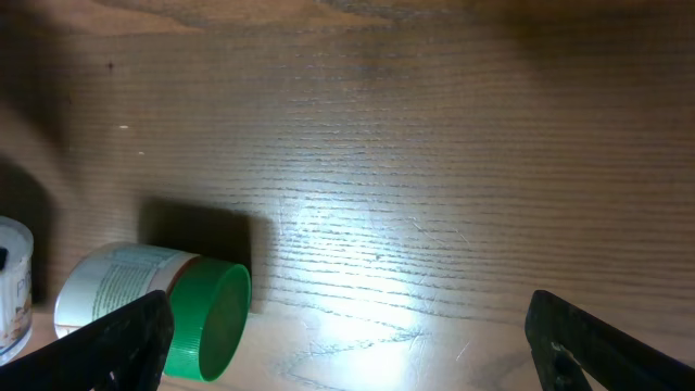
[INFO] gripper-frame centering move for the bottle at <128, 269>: Left by 11.5 cm, down by 4.2 cm
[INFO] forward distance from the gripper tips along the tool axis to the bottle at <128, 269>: 7.9 cm
